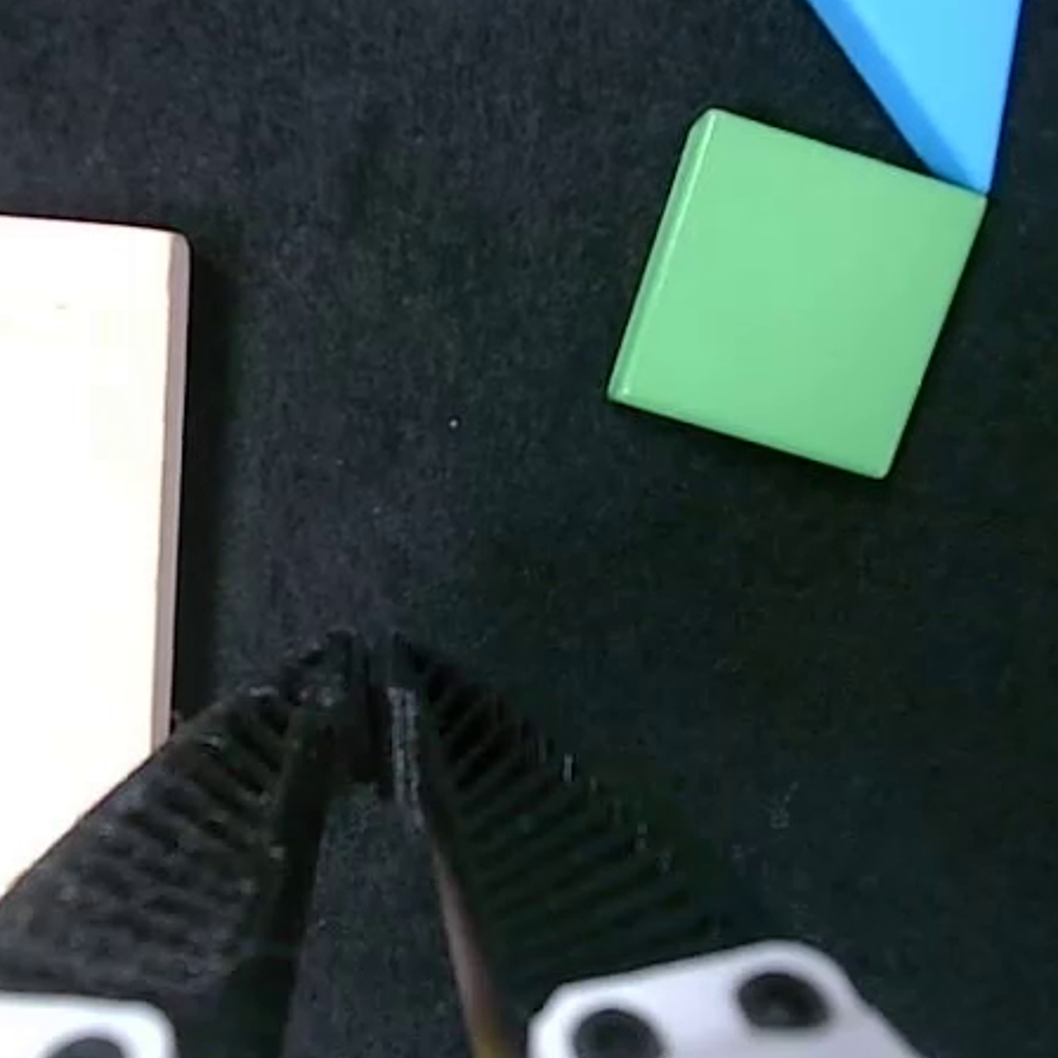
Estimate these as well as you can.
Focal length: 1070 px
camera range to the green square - 0.128 meters
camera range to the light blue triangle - 0.123 meters
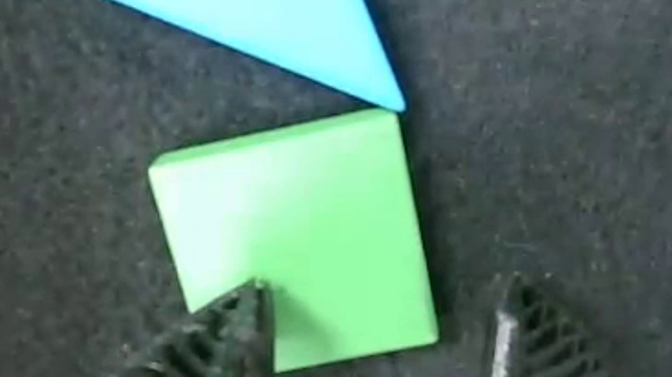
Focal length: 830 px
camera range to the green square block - 0.117 meters
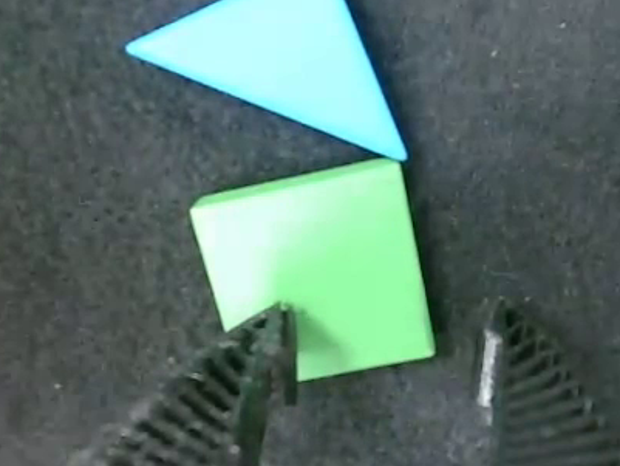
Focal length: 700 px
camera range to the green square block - 0.117 meters
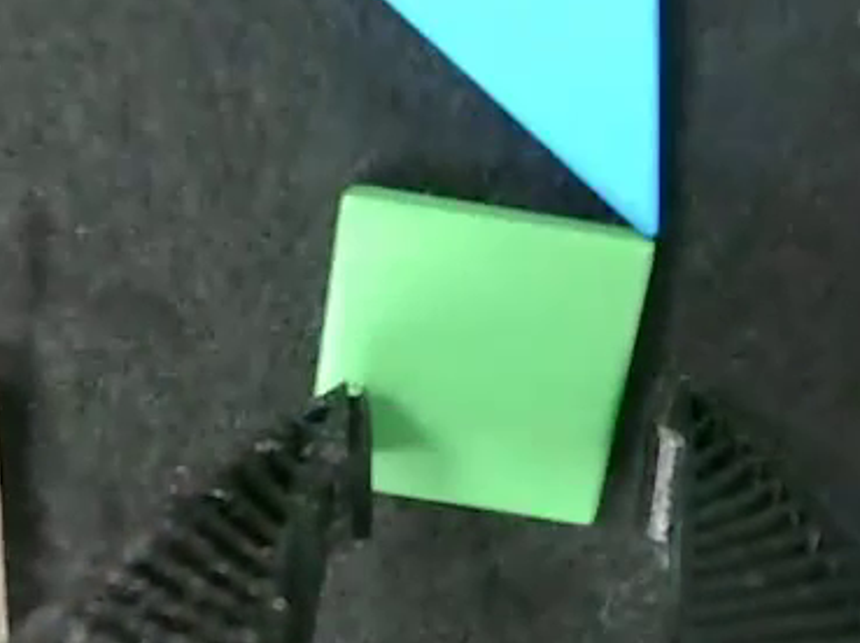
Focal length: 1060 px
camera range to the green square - 0.120 meters
